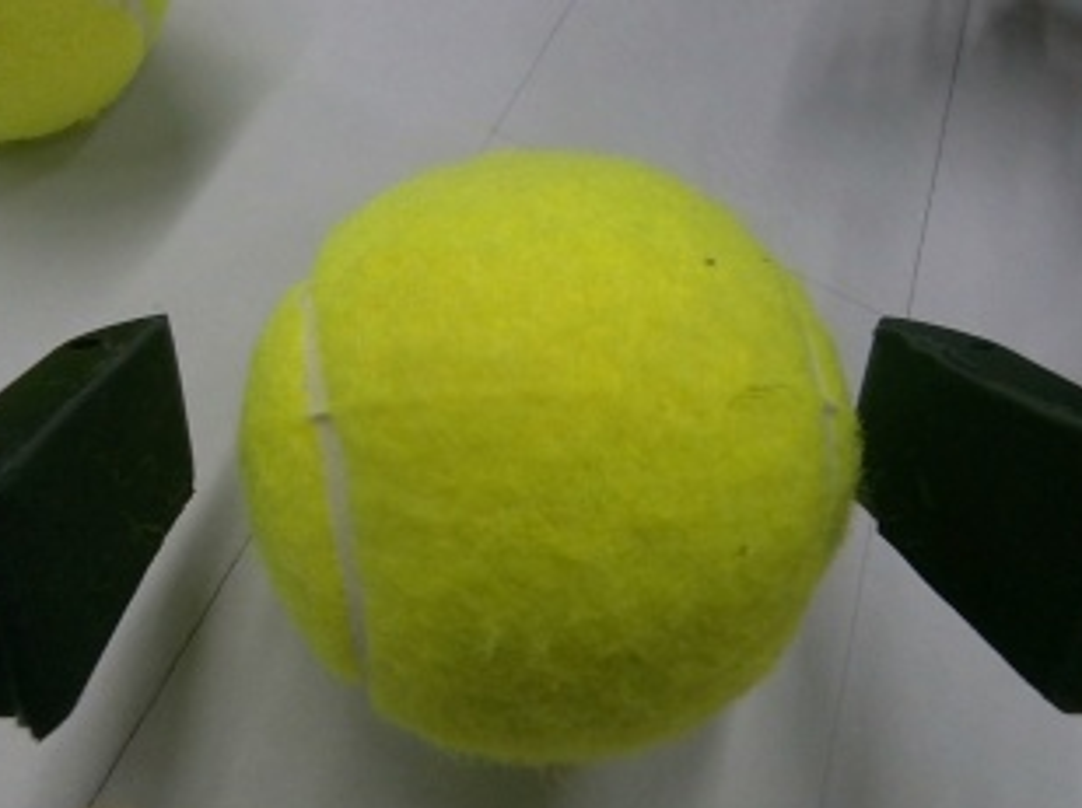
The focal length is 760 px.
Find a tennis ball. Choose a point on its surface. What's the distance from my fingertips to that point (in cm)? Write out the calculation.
Where the fingertips would meet: at (502, 387), depth ≈ 10.8 cm
Tennis ball: at (548, 442), depth ≈ 5.7 cm
Forward = object depth - fingertip depth = 5.7 - 10.8 = -5.1 cm
Right of the fingertips ≈ 0.1 cm
Down from the fingertips ≈ 0.6 cm
Straight-line distance = √(forward² + right² + down²) = √((-5.1)² + 0.1² + 0.6²) = 5.1 cm
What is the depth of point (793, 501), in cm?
6.3
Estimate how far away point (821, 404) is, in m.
0.065
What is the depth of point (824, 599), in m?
0.125
